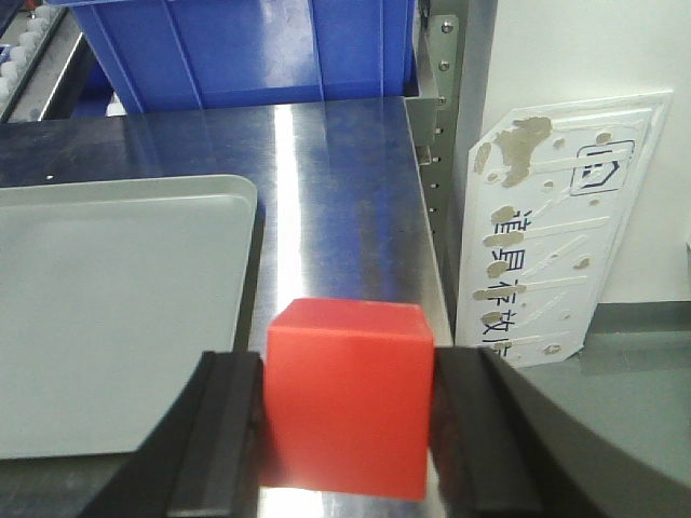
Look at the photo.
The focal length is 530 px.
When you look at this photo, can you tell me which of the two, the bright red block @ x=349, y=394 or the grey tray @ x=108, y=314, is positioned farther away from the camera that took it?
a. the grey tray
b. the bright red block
a.
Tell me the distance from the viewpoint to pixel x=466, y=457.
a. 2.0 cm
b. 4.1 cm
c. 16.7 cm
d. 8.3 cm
d.
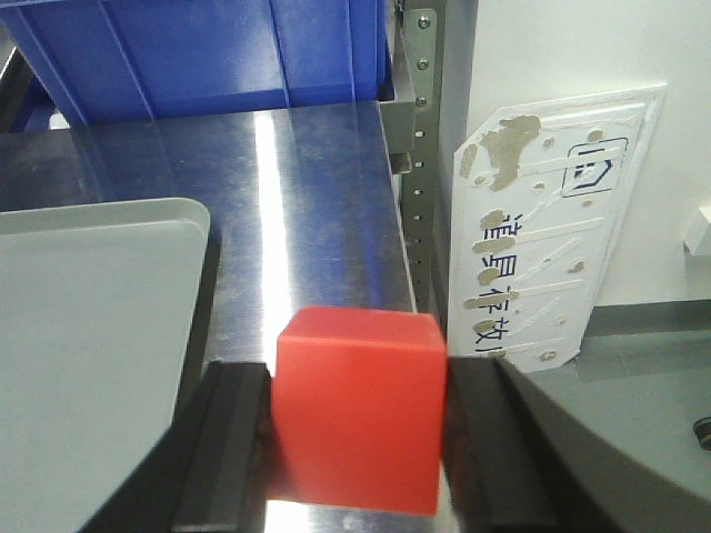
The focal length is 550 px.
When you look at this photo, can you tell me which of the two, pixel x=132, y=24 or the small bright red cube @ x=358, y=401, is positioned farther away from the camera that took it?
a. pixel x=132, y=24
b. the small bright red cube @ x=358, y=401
a.
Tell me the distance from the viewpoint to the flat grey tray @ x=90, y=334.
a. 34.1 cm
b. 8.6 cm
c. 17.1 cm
a.
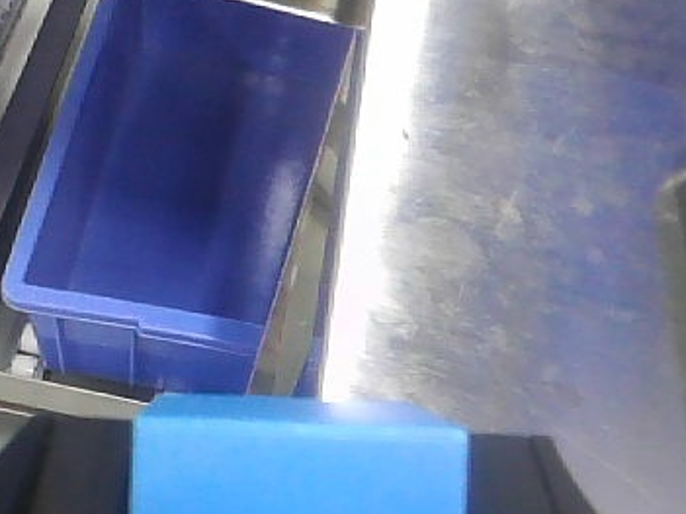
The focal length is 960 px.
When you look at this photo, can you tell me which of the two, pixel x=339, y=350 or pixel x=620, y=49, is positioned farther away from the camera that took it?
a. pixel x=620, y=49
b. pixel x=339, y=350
a.
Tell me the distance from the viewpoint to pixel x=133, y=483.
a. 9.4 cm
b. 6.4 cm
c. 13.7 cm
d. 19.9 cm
a.
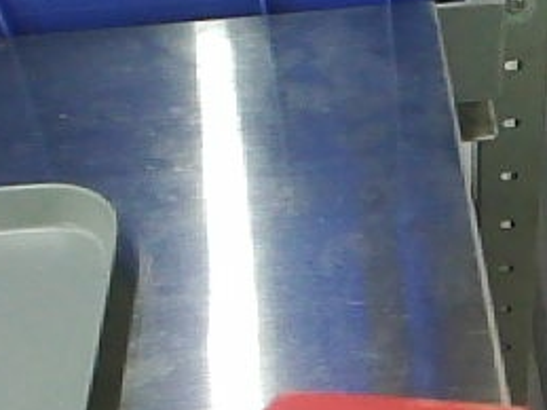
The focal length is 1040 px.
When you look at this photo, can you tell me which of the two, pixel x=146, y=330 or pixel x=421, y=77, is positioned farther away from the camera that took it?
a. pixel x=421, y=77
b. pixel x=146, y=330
a.
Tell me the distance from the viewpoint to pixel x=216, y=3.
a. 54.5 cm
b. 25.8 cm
a.
